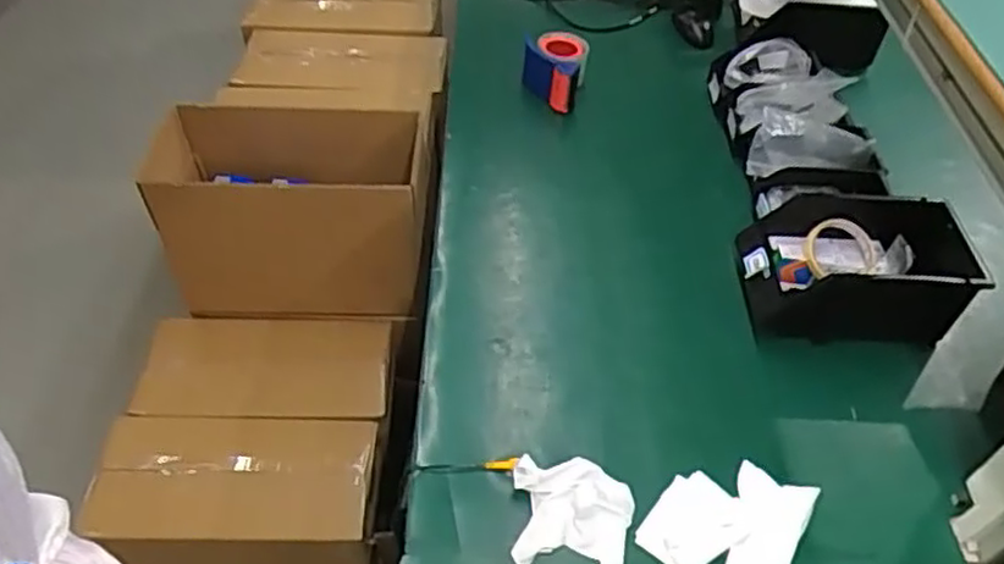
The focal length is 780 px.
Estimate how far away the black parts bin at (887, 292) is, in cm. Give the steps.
Edges: (736, 265), (991, 276)
Physical size ≈ 32.3 cm
Size in pixels = √((991 − 736)² + (276 − 265)²) = 255 px
Distance from the camera = focal length × physical size ÷ size in pixels = 780 × 32.3 ÷ 255 = 98.8 cm
